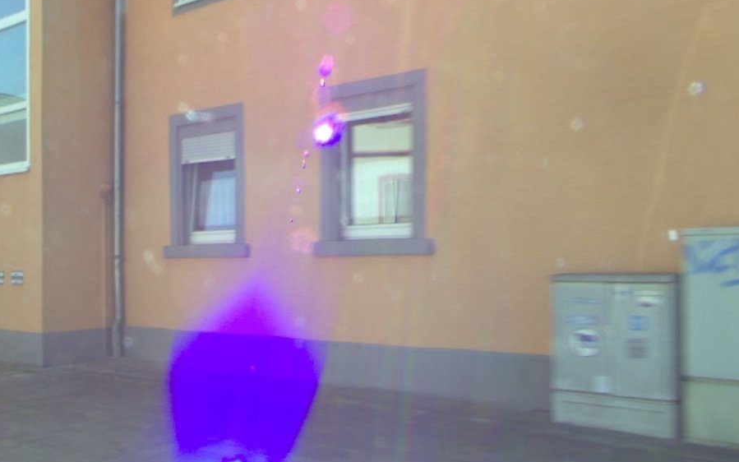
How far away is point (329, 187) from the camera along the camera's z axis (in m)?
8.22

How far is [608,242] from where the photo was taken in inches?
261

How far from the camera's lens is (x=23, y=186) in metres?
9.58

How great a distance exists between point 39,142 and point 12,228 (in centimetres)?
115

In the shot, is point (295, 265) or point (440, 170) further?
point (295, 265)

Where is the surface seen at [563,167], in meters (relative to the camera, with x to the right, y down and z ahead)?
(1.56, -0.50, 6.85)

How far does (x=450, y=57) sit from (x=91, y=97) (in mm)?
4887

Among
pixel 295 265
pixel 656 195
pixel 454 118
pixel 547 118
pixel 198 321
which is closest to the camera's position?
pixel 656 195

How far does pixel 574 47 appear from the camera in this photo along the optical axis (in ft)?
22.3

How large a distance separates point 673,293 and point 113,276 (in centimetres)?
684

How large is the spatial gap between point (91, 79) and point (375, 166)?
161 inches

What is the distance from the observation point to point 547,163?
693cm

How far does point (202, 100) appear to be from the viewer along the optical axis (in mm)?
9327

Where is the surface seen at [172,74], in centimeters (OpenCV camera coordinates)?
(-241, -183, 966)

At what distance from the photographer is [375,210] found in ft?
26.9

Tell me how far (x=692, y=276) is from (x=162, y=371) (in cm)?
562

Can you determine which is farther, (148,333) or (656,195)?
(148,333)

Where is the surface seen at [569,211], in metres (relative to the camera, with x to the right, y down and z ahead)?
(1.60, -0.15, 6.81)

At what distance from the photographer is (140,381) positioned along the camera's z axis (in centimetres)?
831

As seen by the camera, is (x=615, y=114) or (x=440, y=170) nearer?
(x=615, y=114)

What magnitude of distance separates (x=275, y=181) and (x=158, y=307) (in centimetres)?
238

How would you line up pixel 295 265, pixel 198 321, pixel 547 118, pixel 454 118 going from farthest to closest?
pixel 198 321 → pixel 295 265 → pixel 454 118 → pixel 547 118

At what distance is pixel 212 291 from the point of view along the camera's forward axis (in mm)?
9167
